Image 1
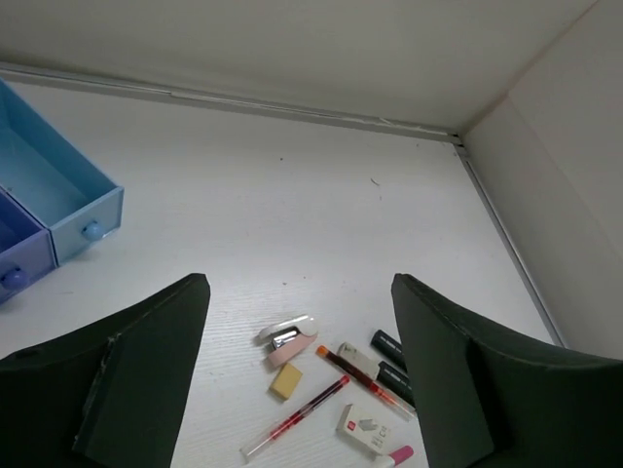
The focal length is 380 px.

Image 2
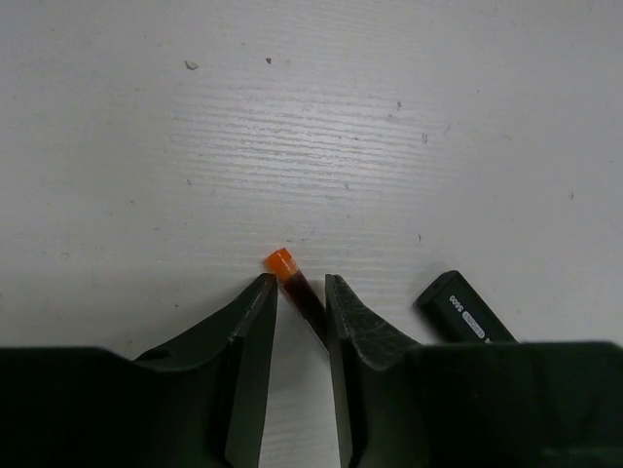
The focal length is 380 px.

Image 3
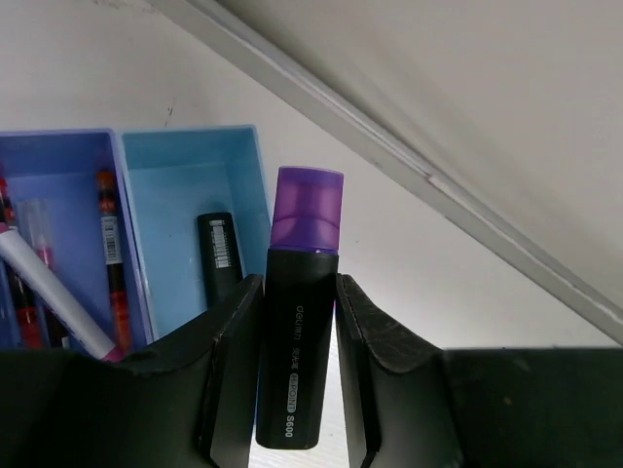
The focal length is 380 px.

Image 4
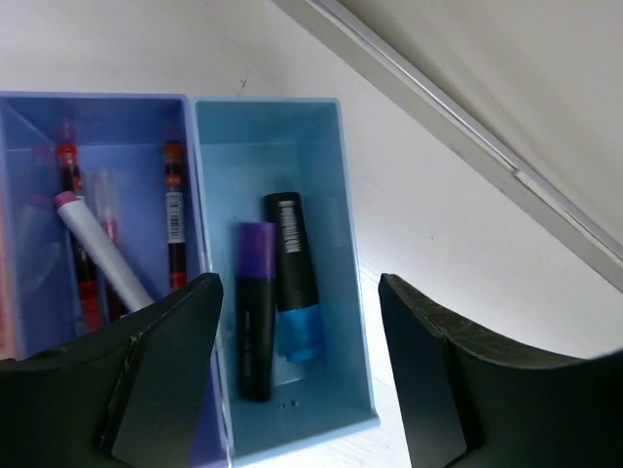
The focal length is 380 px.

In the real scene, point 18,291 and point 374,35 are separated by 11 inches, point to point.
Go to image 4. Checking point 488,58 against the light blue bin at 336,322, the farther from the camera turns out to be point 488,58.
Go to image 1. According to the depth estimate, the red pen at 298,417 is 16 inches from the camera.
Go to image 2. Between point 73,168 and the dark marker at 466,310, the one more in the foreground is point 73,168.
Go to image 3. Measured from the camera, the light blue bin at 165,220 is 10 inches away.
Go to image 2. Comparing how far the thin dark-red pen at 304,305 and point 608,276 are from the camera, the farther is point 608,276.
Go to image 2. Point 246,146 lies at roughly 6 inches from the camera.
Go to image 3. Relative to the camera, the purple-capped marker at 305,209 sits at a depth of 5 inches.
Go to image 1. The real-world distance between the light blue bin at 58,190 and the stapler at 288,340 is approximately 12 inches.
